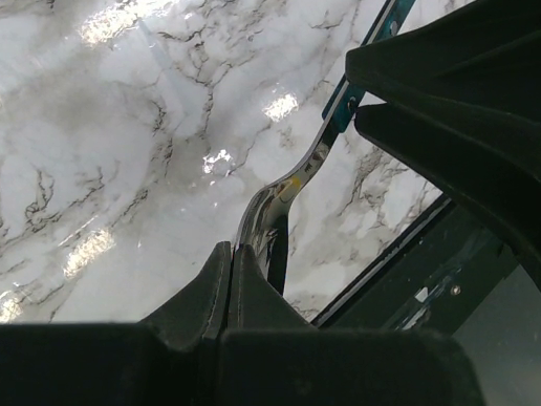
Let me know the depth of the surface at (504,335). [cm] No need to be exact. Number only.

49

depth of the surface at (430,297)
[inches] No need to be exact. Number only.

16

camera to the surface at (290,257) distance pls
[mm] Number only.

322

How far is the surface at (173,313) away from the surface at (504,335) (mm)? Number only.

524

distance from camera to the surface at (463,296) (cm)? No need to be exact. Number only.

44

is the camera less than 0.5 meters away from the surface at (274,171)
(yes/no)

Yes

